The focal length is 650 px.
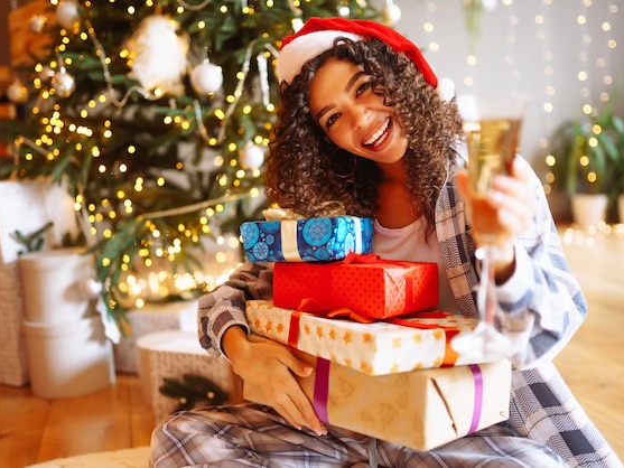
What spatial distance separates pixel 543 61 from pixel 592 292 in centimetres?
237

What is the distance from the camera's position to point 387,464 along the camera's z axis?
1120mm

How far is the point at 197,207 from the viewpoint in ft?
6.79

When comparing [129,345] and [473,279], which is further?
[129,345]

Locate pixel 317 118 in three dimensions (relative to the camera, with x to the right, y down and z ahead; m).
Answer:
(0.01, -0.22, 1.22)

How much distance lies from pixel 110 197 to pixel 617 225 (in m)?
3.49

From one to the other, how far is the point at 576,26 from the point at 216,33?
3475 mm

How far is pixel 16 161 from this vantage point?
2.17 m

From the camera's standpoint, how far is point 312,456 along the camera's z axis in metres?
1.13

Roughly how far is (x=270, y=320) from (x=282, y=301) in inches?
1.5

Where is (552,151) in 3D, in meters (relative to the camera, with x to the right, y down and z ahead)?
(1.71, -0.59, 4.64)

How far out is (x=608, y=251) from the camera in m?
3.64

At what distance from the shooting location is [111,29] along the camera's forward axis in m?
2.09

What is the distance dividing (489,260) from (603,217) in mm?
4109

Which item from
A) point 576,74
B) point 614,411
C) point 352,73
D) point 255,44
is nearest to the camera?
point 352,73

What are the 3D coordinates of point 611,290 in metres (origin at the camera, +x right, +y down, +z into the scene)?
(1.28, 0.24, 2.79)

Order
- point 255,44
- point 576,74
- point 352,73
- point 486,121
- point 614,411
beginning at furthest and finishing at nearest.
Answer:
point 576,74 → point 255,44 → point 614,411 → point 352,73 → point 486,121

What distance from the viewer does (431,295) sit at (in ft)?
3.38

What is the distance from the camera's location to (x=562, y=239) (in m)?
4.08

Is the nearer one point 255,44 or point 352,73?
point 352,73

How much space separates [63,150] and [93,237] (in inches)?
12.0

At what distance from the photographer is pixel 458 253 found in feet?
3.43

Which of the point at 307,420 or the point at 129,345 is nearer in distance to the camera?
the point at 307,420
